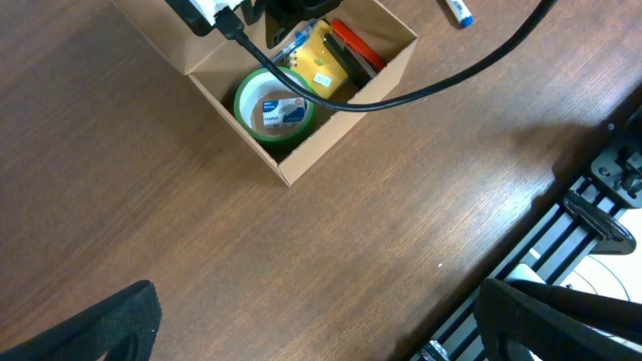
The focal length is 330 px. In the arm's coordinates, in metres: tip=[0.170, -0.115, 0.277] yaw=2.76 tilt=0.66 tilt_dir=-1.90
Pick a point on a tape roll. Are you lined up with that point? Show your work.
Tape roll: pixel (259, 84)
Going straight down, the gripper lands at: (329, 259)
Error right in the picture ≈ -0.084 m
Error up in the picture ≈ 0.201 m
Picture right, in the arm's axes = (cos(yaw), sin(yaw)) = (cos(2.76), sin(2.76)) = (-0.928, 0.372)
Picture up, in the arm's axes = (-sin(yaw), cos(yaw)) = (-0.372, -0.928)
Move = error right × picture right + error up × picture up = -0.084 × (-0.928, 0.372) + 0.201 × (-0.372, -0.928) = (0.003, -0.218) m
Target = tip + move = (0.170, -0.115) + (0.003, -0.218) = (0.173, -0.333) m
Length of the move = √(0.003² + (-0.218)²) = 0.218 m
Lined up (within 0.02 m)? 0.218 ≥ 0.02, so no
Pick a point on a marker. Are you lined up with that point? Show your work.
Marker: pixel (464, 18)
Going straight down, the gripper lands at: (329, 259)
Error right in the picture ≈ 0.173 m
Error up in the picture ≈ 0.303 m
Picture right, in the arm's axes = (cos(yaw), sin(yaw)) = (cos(2.76), sin(2.76)) = (-0.928, 0.372)
Picture up, in the arm's axes = (-sin(yaw), cos(yaw)) = (-0.372, -0.928)
Move = error right × picture right + error up × picture up = 0.173 × (-0.928, 0.372) + 0.303 × (-0.372, -0.928) = (-0.273, -0.217) m
Target = tip + move = (0.170, -0.115) + (-0.273, -0.217) = (-0.103, -0.332) m
Length of the move = √((-0.273)² + (-0.217)²) = 0.349 m
Lined up (within 0.02 m)? 0.349 ≥ 0.02, so no
